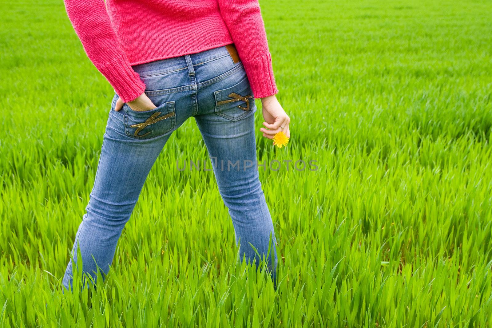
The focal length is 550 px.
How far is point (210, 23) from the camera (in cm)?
164.8
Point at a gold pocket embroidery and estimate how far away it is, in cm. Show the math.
Location: (150, 122)
Edges: (133, 133), (173, 111)
Apparent span = √((173 - 133)² + (133 - 111)²) = 46 px
Actual span ≈ 13.3 cm
Depth = focal length × actual span / apparent span = 550 × 13.3 / 46 = 159.0 cm
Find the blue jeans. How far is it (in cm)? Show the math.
Location: (147, 139)
Edges: (66, 286), (245, 74)
Apparent span = √((245 - 66)² + (286 - 74)²) = 277 px
Actual span ≈ 86.9 cm
Depth = focal length × actual span / apparent span = 550 × 86.9 / 277 = 172.5 cm
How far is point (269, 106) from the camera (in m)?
1.76
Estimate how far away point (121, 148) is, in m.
1.66
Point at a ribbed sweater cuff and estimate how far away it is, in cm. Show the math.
Location: (123, 78)
Edges: (109, 62), (137, 96)
Apparent span = √((137 - 109)² + (96 - 62)²) = 44 px
Actual span ≈ 12.1 cm
Depth = focal length × actual span / apparent span = 550 × 12.1 / 44 = 151.2 cm
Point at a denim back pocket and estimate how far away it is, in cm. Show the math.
Location: (149, 121)
Edges: (124, 126), (176, 116)
Apparent span = √((176 - 124)² + (126 - 116)²) = 53 px
Actual span ≈ 15.2 cm
Depth = focal length × actual span / apparent span = 550 × 15.2 / 53 = 157.7 cm
